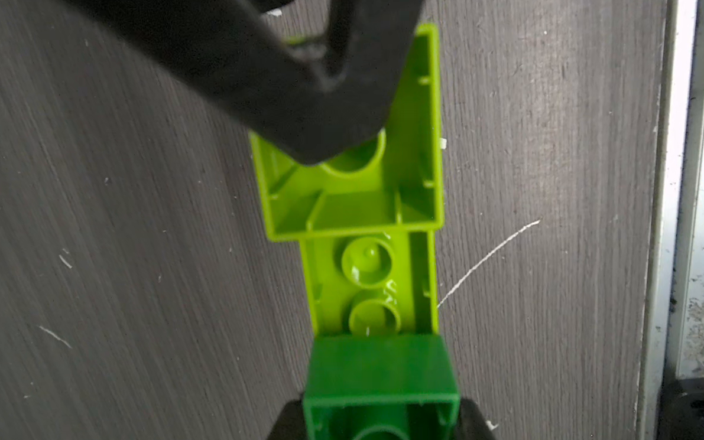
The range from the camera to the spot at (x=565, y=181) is 21 centimeters.
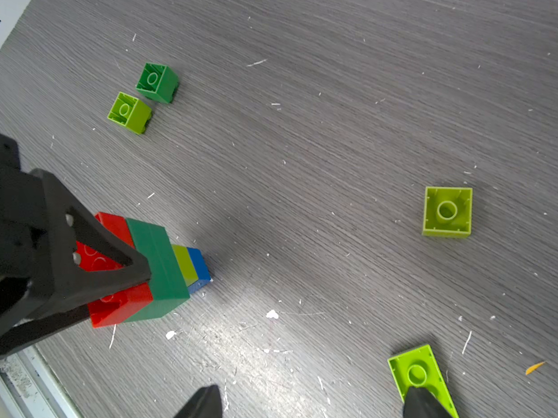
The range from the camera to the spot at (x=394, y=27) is 28 centimeters.
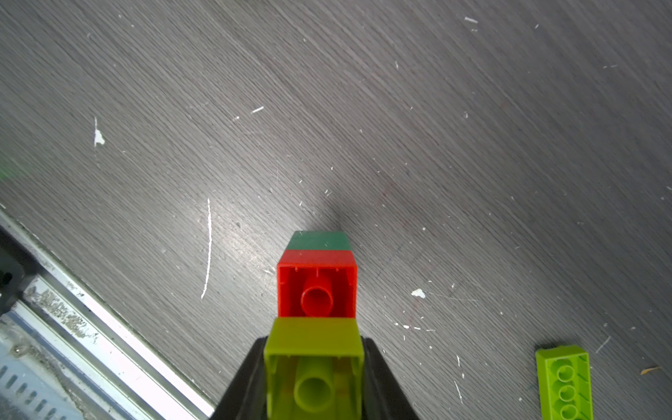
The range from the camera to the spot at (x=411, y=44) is 18 centimeters.
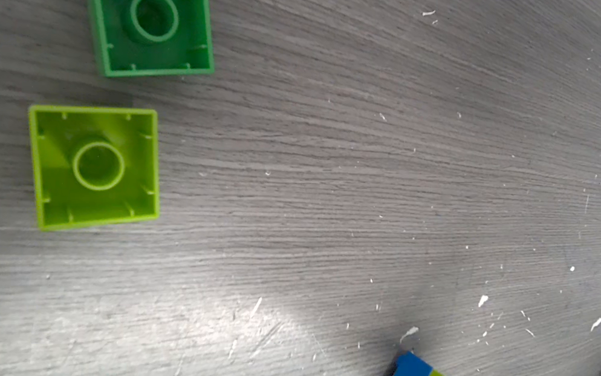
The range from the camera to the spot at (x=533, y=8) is 26 centimeters.
